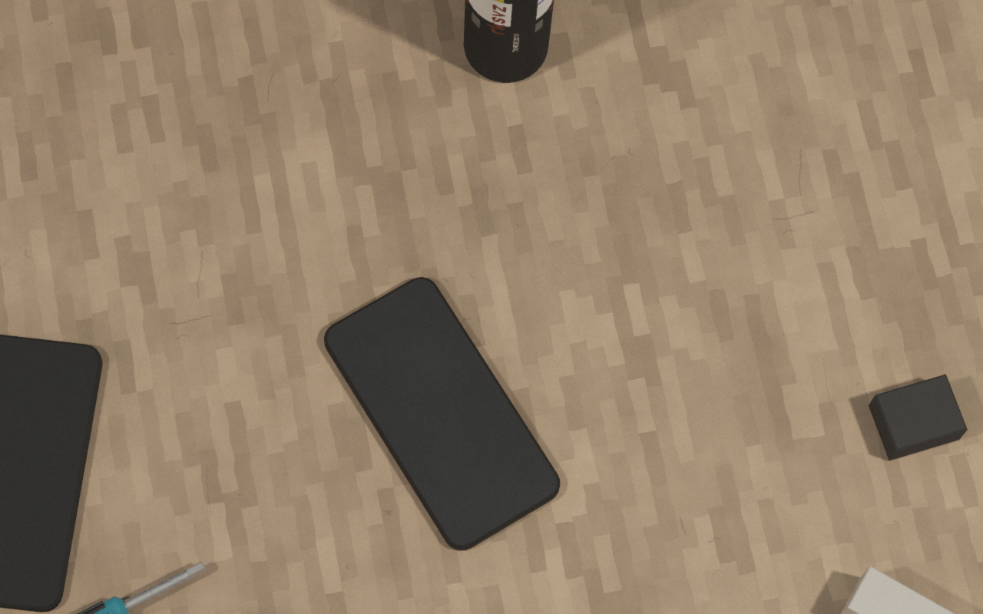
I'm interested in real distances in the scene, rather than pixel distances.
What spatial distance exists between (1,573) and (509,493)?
0.296 metres

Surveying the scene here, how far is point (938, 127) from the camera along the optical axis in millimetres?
1466

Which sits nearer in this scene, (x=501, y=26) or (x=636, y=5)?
(x=501, y=26)

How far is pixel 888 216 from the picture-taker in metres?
1.446

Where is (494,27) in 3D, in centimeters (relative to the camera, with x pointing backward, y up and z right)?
(-139.1, 16.5, 0.2)

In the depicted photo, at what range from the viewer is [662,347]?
1.415 metres

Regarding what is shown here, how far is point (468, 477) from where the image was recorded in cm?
137.7

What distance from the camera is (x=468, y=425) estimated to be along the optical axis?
138.7 centimetres

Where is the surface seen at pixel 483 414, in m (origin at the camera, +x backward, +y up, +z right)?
(-1.390, -0.063, -0.005)

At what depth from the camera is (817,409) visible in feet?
4.609

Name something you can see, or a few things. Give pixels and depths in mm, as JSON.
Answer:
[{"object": "block", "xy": [917, 417], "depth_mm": 1380}]

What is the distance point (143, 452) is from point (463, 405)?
7.48 inches

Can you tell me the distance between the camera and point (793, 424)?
1.402m

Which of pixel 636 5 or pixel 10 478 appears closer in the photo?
pixel 10 478

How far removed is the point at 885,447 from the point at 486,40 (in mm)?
340

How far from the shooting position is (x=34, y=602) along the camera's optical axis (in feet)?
4.419

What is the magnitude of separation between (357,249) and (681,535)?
261mm

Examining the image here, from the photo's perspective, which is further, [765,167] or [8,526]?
[765,167]
